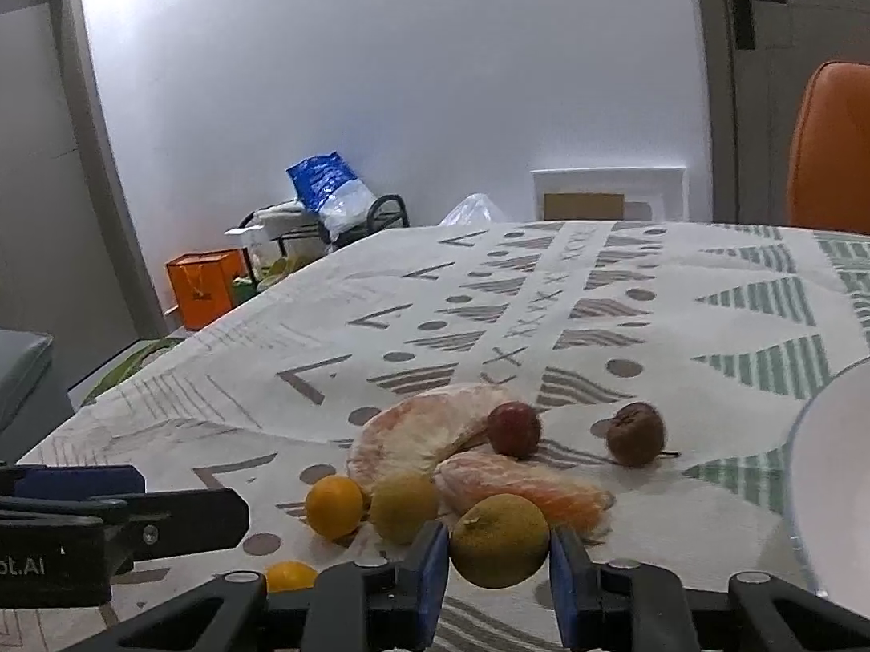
Would pushing the dark round fruit near (636, 434) toward the yellow-green fruit near (404, 503) send it rightward in this image? -> no
A mislabeled point sits on the yellow-green fruit near (404, 503) although it was supposed to mark the dark round fruit near (636, 434). Is the mistake an offset to the left or right? -> left
